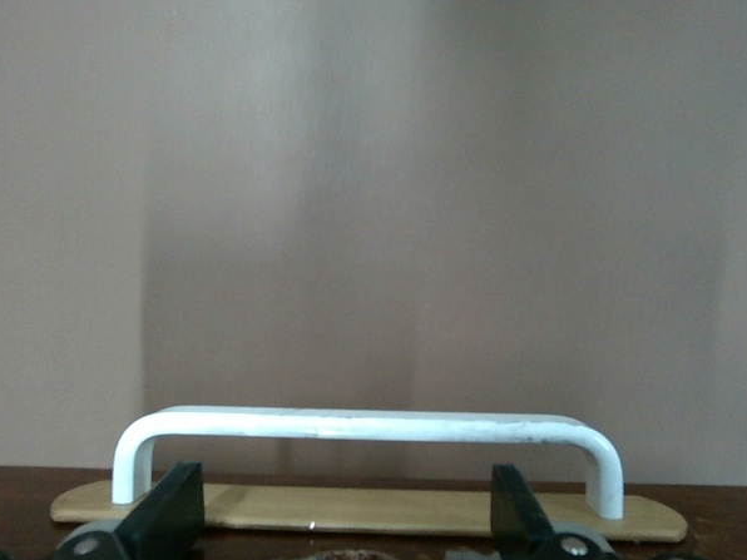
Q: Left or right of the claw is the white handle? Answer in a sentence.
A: The answer is left.
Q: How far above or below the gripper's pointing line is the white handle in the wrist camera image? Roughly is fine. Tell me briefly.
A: Just 0.02 metres up.
